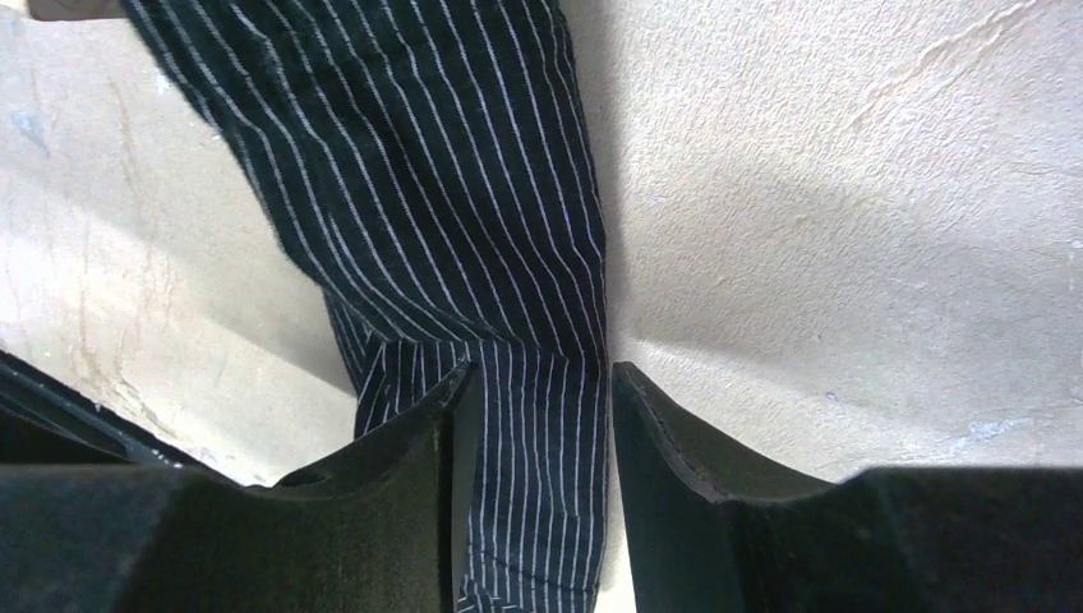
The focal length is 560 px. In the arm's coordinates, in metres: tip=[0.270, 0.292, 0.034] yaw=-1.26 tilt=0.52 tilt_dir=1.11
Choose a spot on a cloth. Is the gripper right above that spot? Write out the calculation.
Cloth: pixel (392, 109)
Spot straight below the gripper: (564, 346)
Gap right in the picture: about -0.039 m
Gap up in the picture: about 0.065 m
Picture right, in the arm's axes = (cos(yaw), sin(yaw)) = (cos(-1.26), sin(-1.26)) = (0.306, -0.952)
Picture up, in the arm's axes = (-sin(yaw), cos(yaw)) = (0.952, 0.306)
Move = gap right * picture right + gap up * picture up = -0.039 * (0.306, -0.952) + 0.065 * (0.952, 0.306) = (0.050, 0.057) m
Target = tip + move = (0.270, 0.292) + (0.050, 0.057) = (0.320, 0.349) m
Distance to move = sqrt(0.050^2 + 0.057^2) = 0.076 m
Lined up (within 0.02 m)? 0.076 >= 0.02, so no
